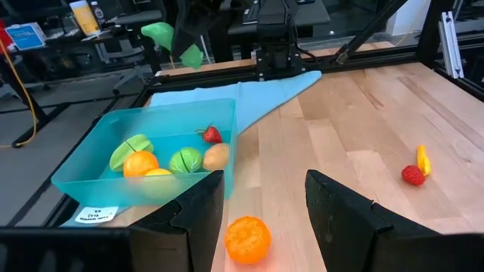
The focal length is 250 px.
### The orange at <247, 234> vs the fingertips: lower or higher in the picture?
lower

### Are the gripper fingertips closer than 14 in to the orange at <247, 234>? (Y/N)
Y

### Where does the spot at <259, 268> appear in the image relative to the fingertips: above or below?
below

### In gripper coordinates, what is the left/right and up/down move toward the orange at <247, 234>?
0.3 in left; 5.1 in down

